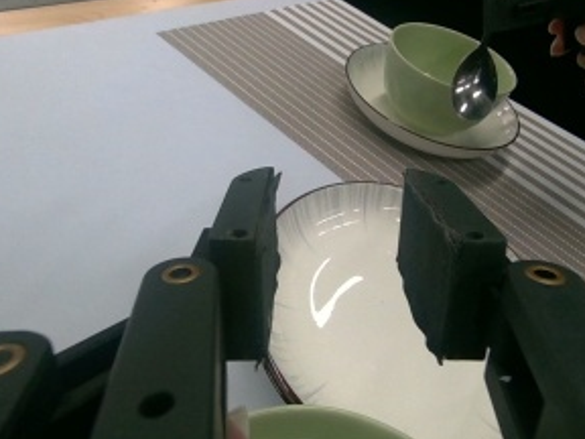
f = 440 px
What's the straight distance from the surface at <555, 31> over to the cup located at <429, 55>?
~13.9 cm.
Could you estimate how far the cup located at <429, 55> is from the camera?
~43.6 cm.
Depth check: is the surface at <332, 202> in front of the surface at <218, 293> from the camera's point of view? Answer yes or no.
No.
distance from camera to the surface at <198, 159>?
~33.6 cm.
